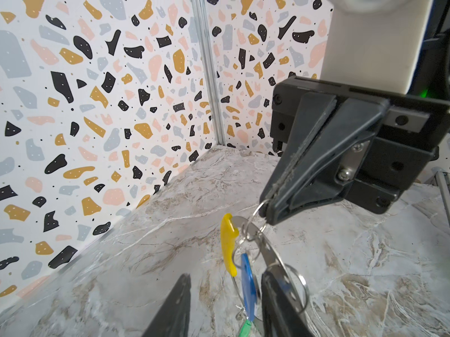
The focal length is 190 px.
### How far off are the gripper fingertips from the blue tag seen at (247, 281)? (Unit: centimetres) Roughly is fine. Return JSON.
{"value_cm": 2}

